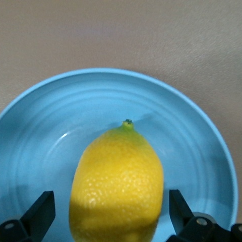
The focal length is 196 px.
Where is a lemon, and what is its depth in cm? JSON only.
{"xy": [116, 185], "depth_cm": 10.5}
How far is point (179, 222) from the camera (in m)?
0.123
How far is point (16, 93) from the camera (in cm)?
16.1
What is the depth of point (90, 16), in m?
0.151
